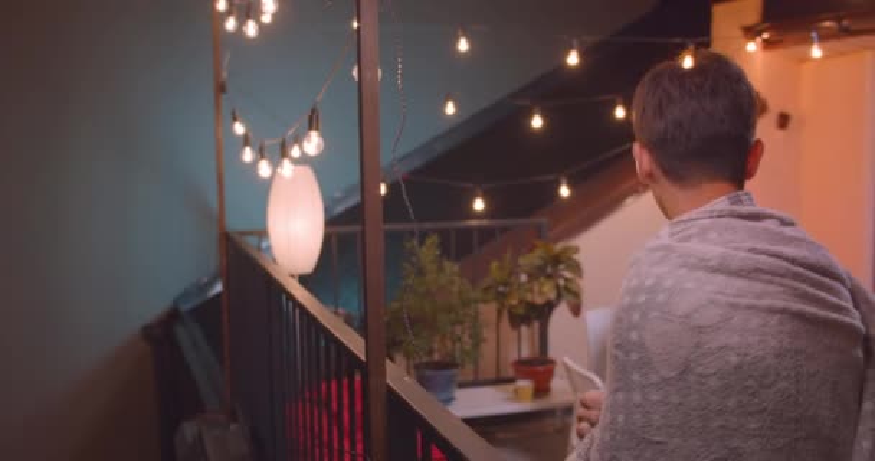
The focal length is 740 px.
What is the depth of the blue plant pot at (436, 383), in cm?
391.8
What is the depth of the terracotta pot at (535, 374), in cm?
412.1
